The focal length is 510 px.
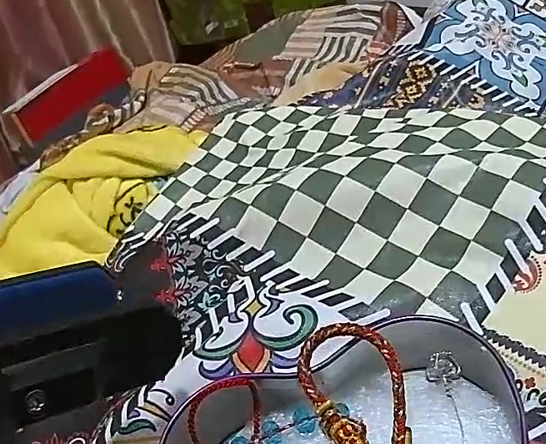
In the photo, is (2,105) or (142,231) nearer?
(142,231)

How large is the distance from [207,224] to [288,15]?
39.18 inches

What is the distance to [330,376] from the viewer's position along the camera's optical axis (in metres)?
0.144

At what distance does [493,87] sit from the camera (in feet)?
1.302

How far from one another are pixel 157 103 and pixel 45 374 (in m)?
0.792

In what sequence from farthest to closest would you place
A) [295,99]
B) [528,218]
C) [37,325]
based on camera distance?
[295,99], [528,218], [37,325]

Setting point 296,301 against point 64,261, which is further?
point 64,261

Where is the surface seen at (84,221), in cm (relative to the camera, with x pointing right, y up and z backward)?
(-16.3, 0.8, -42.8)

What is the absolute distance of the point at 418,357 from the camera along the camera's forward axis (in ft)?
0.463

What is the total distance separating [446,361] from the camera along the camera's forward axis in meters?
0.137

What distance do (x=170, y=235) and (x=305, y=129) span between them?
11.8cm

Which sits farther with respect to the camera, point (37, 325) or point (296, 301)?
point (296, 301)

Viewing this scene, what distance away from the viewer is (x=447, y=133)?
0.227 m

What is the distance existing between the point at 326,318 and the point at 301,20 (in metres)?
0.992

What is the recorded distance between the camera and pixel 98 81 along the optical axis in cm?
112.6

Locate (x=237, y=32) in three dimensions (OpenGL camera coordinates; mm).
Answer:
(-127, 578, -1500)

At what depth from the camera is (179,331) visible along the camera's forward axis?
11.5 centimetres

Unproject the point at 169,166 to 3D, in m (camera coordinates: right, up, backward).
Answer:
(-0.091, 0.051, -0.450)

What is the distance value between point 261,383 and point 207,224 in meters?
0.101

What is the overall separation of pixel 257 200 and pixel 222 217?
0.057ft

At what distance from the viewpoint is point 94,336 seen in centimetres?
10.1

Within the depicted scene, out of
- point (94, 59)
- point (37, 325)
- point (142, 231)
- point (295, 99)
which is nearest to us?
point (37, 325)

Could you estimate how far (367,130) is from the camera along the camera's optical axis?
28.3 cm
